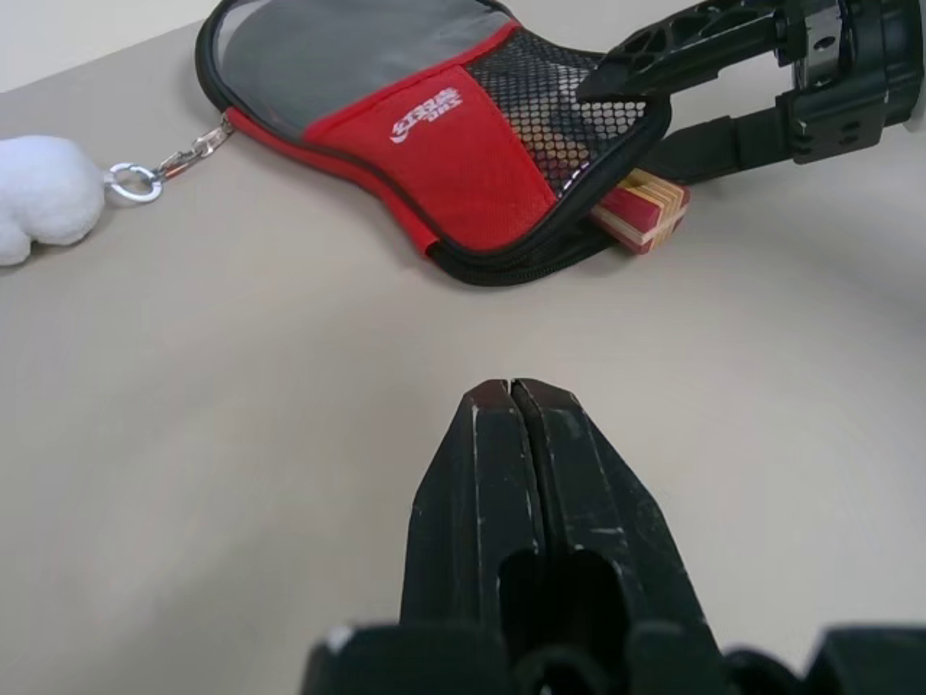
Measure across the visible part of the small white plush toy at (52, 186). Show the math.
Actual size ≈ 4.0 cm
Endpoints: (52, 138), (52, 243)
Size in pixels = 243 - 138 = 105 px
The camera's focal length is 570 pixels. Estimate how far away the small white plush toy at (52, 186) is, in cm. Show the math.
Distance = focal length · actual size / size in pixels = 570 · 4.0 / 105 = 21.7 cm
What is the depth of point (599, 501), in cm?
6.5
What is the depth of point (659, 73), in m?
0.194
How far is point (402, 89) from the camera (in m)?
0.253
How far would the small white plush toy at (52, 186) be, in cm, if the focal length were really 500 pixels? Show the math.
Distance = focal length · actual size / size in pixels = 500 · 4.0 / 105 = 19.0 cm
